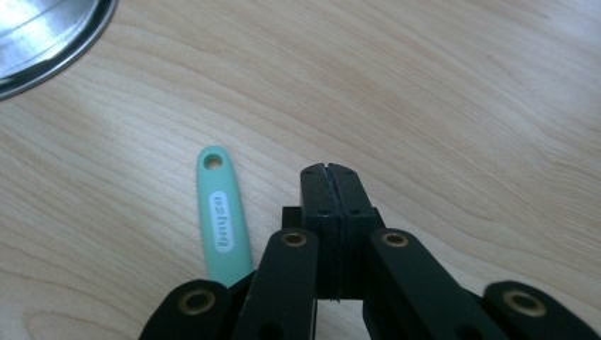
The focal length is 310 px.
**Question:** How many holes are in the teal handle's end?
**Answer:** Just one

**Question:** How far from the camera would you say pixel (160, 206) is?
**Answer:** about 12.7 cm

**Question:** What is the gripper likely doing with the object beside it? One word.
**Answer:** Grasping

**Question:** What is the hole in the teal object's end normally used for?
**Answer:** Hanging it up

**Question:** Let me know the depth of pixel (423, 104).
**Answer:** about 16.0 cm

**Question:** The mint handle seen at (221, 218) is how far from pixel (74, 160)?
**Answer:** about 7.1 cm

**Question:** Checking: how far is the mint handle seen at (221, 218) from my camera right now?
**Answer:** about 12.0 cm

